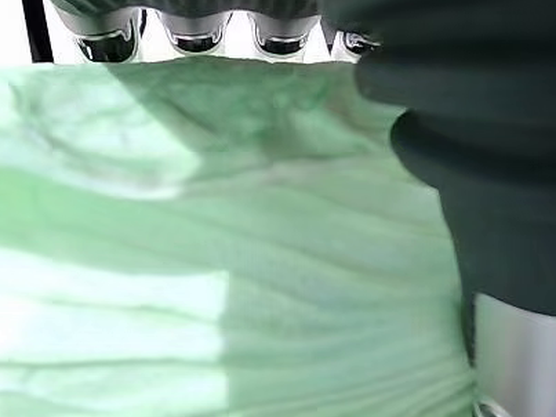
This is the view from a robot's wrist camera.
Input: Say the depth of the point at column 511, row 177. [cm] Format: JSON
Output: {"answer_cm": 6.0}
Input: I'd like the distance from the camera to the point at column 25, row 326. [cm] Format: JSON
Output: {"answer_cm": 7.7}
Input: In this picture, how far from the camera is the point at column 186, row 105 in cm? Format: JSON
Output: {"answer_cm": 9.1}
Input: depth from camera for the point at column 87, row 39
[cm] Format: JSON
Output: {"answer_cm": 10.6}
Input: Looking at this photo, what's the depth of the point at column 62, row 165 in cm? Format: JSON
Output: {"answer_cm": 8.1}
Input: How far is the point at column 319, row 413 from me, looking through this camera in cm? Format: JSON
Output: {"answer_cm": 9.1}
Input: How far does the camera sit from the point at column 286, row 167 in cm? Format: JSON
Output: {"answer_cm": 8.7}
